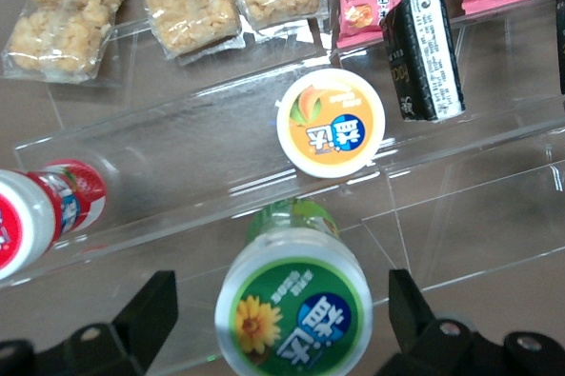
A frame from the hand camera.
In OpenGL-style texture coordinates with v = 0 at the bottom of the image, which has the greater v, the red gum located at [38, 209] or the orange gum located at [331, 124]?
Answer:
the orange gum
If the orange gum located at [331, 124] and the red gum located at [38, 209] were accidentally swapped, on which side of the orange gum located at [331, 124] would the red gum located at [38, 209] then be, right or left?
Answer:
right
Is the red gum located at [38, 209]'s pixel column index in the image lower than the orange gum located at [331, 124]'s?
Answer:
yes
